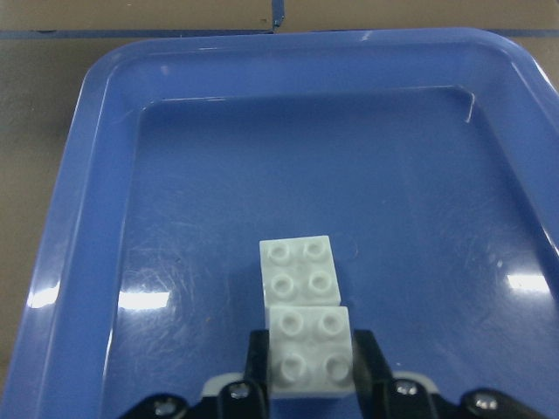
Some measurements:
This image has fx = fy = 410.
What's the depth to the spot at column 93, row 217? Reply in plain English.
The range from the camera to the spot at column 93, row 217 is 7.6 inches.

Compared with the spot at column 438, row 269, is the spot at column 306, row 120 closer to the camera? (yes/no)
No.

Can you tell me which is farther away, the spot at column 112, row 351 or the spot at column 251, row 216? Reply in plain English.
Of the spot at column 112, row 351 and the spot at column 251, row 216, the more remote from the camera is the spot at column 251, row 216.

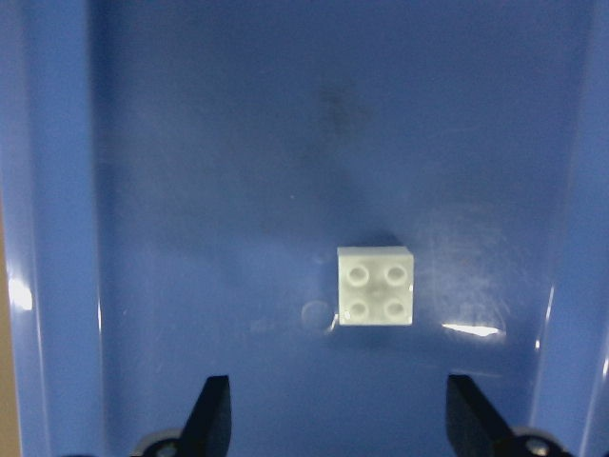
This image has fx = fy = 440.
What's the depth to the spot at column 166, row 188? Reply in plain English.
The range from the camera to the spot at column 166, row 188 is 8.6 inches.

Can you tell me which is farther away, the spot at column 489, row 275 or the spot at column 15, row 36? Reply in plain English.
Of the spot at column 489, row 275 and the spot at column 15, row 36, the more remote from the camera is the spot at column 489, row 275.

